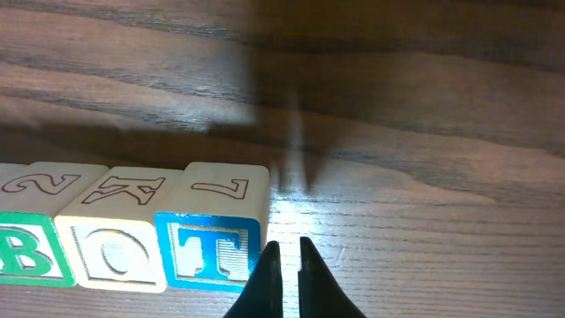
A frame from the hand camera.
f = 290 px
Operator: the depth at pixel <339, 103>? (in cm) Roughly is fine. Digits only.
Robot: 9
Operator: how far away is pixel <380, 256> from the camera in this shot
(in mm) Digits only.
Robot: 121
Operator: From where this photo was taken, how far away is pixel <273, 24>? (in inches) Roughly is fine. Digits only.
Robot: 3
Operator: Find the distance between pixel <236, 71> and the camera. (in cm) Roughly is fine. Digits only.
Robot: 9
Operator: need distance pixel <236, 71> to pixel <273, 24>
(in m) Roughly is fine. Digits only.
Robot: 0.02
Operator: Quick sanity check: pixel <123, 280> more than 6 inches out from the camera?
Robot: nope
